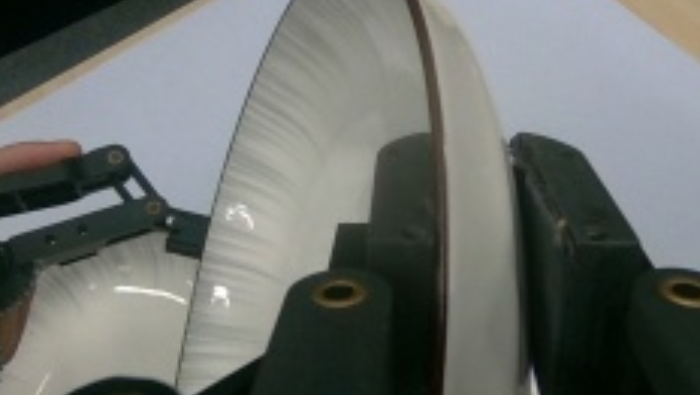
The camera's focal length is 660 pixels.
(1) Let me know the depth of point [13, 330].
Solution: About 247 millimetres.
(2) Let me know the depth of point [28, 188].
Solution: About 219 millimetres.
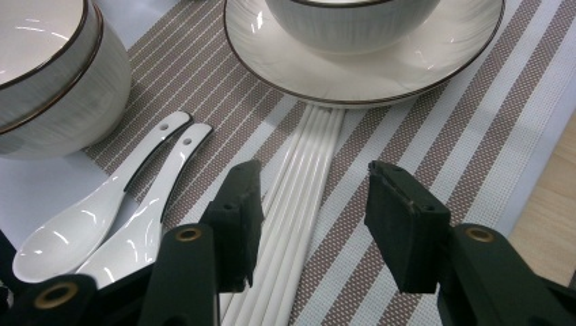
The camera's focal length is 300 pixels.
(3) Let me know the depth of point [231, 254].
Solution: About 74 millimetres.
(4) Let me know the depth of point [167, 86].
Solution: About 234 millimetres.
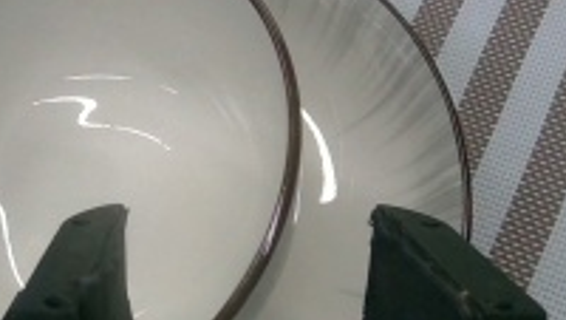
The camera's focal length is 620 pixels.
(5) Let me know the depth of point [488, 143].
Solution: About 183 millimetres.
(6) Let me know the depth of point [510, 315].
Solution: About 71 millimetres.
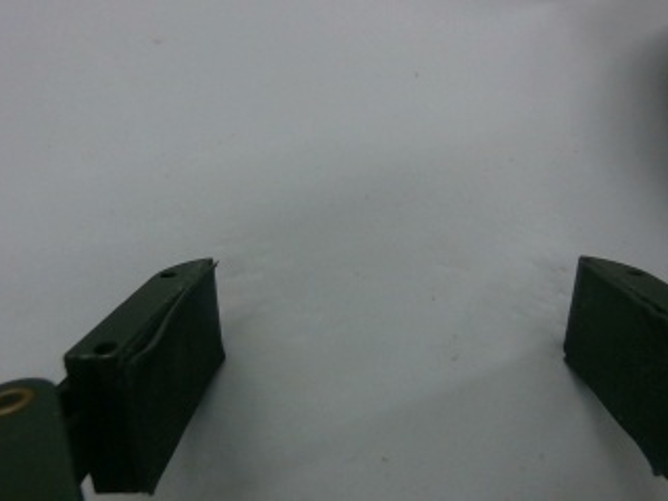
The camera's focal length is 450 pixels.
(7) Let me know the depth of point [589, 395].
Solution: About 92 millimetres.
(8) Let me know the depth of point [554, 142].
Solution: About 129 millimetres.
